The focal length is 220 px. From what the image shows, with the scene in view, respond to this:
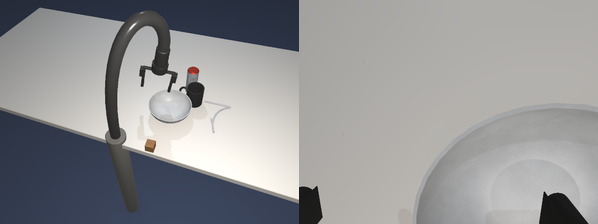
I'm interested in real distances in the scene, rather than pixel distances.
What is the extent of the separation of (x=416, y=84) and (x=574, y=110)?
0.129m

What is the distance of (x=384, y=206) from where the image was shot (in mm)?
236

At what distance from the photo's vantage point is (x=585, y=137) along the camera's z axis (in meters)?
0.170

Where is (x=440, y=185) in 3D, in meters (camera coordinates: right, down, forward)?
(-0.007, 0.062, 0.184)

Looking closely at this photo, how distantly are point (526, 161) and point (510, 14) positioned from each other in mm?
126

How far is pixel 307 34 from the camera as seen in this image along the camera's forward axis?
21.7cm

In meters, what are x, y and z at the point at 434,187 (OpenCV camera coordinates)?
(-0.012, 0.061, 0.177)

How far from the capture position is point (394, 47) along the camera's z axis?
0.204 m

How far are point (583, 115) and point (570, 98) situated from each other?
4.2 centimetres

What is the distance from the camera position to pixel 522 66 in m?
0.188

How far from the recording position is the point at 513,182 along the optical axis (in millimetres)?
203

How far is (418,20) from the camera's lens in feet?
0.644

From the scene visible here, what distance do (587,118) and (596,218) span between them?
103mm

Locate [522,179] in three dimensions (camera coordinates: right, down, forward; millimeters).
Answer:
(67, 61, 201)

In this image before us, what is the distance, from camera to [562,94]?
18.6cm

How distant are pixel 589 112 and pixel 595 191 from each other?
94mm

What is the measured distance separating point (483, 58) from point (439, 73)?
0.133 feet

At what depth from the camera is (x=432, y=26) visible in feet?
0.640
